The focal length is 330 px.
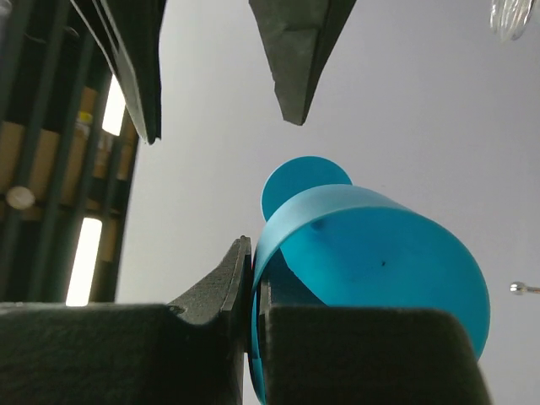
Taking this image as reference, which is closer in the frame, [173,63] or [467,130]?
[467,130]

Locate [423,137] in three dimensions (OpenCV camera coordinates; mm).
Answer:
(323, -149, 703)

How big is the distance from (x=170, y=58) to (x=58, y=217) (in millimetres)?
1934

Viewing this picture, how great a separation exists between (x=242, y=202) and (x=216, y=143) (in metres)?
0.194

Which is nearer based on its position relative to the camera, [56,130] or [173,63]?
[173,63]

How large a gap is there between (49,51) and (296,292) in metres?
2.975

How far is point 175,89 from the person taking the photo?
100.5cm

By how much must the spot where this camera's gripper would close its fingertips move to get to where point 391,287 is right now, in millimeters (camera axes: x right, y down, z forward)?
(62, 19, 4)

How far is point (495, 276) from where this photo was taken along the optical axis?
61.7 cm

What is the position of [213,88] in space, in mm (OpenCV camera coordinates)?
(-169, -339, 944)

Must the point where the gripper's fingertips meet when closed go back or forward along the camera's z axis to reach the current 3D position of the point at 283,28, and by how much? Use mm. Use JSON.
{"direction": "forward", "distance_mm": 20}

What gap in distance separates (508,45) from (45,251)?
9.033 ft

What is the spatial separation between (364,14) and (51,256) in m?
2.544

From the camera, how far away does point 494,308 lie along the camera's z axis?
611 mm

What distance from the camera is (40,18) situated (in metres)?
2.336

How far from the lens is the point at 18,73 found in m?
2.209

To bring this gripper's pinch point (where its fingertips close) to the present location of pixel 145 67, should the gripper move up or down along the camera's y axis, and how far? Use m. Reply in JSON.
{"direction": "up", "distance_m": 0.067}

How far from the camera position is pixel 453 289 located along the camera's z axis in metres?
0.122

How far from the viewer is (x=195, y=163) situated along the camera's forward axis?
0.931 metres

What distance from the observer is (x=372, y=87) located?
2.513 ft

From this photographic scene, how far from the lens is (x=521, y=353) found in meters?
0.585

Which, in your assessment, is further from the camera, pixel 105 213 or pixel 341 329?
pixel 105 213

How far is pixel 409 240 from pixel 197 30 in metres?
1.056

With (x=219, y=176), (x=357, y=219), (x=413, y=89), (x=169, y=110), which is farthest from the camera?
(x=169, y=110)

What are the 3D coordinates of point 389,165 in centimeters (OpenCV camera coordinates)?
(25.7, -9.0, 72.8)

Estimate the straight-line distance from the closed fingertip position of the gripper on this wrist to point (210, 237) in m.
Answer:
0.747

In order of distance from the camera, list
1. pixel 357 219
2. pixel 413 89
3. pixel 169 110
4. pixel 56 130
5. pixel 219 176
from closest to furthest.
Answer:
pixel 357 219 → pixel 413 89 → pixel 219 176 → pixel 169 110 → pixel 56 130
